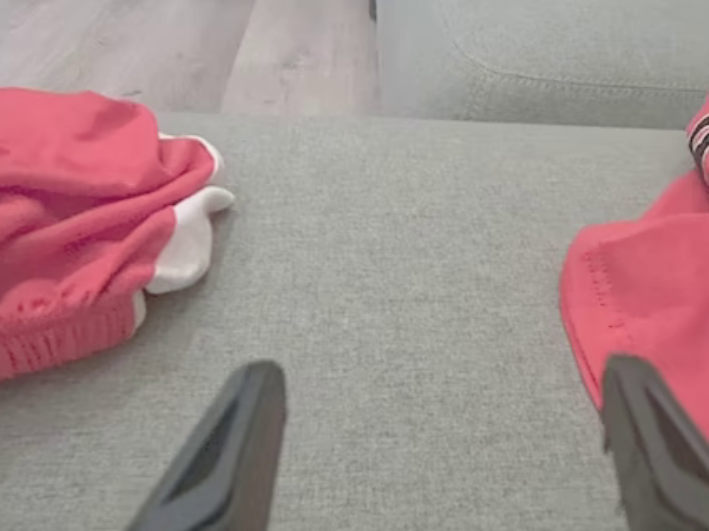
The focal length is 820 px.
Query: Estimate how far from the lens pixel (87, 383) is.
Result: 25.7 centimeters
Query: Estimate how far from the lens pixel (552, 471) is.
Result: 22.8 centimeters
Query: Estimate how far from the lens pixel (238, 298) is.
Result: 29.5 centimeters
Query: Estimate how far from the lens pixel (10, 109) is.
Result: 36.7 centimeters
